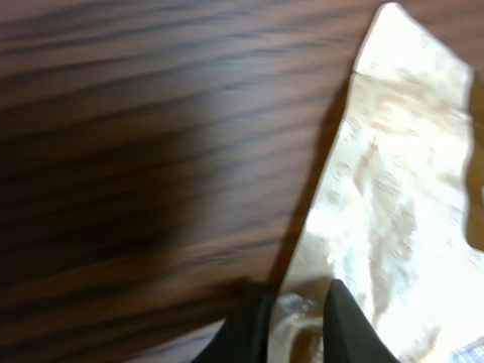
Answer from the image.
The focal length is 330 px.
Query: How far the fingers are from the bag @ (412, 202), in cm?
Result: Close to 4.7 cm.
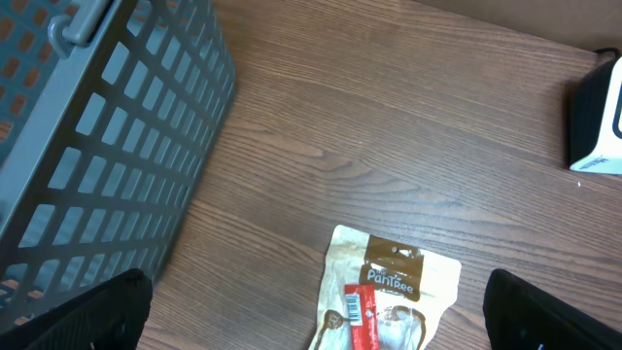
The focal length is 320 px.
Query: How far the fingers are from the white scanner @ (598, 121), in cm?
Result: Close to 40.6 cm.
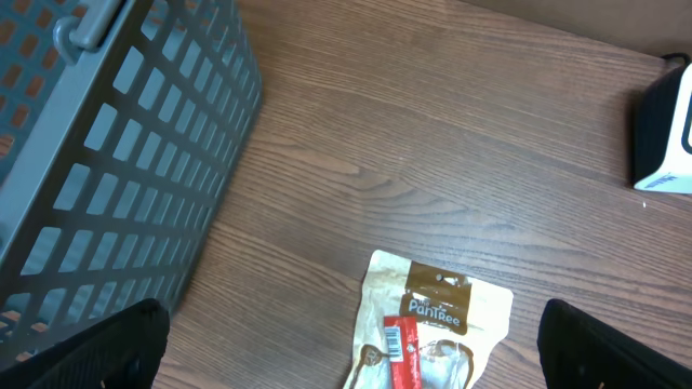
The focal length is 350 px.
Query: How far the fingers are from the grey lattice basket @ (109, 162), in cm?
Result: Close to 18.4 cm.
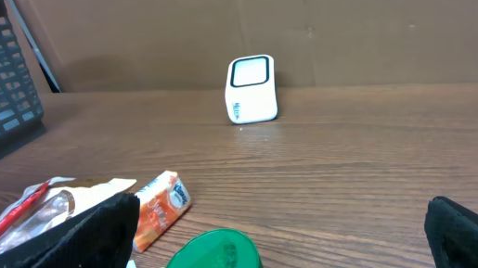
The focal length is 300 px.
Query: How far the fingers are from the scanner @ (251, 89), in cm?
Result: Close to 43.8 cm.
